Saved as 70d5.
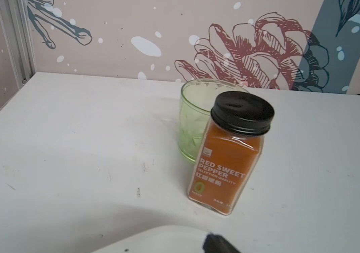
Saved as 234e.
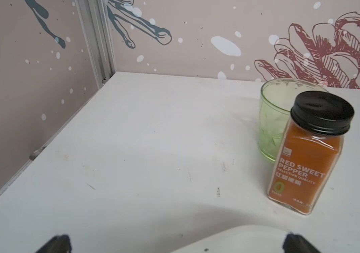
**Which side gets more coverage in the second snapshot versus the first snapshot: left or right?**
left

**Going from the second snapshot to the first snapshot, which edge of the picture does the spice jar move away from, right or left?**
right

